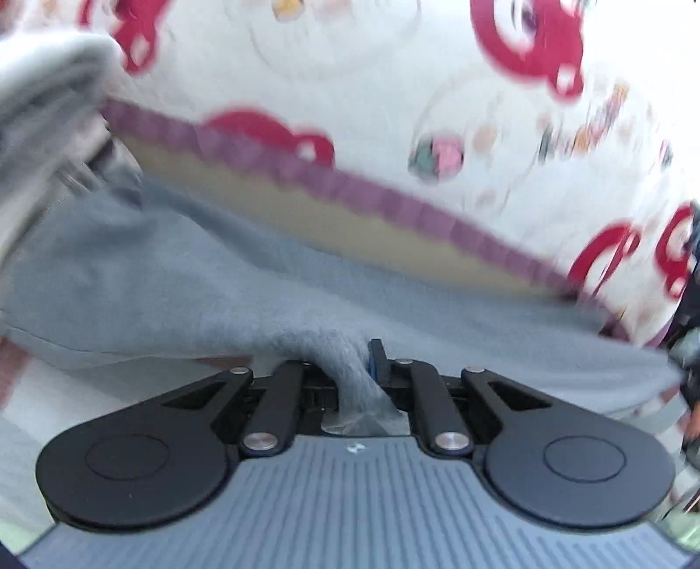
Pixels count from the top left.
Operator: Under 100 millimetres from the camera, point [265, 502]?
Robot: Yep.
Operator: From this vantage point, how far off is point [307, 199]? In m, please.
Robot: 0.456 metres.
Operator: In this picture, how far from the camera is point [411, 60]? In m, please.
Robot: 0.355 metres.
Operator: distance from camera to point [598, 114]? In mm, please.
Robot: 396 millimetres.
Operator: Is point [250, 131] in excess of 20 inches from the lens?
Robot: Nope.
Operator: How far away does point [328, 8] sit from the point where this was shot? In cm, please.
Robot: 30.7 centimetres.
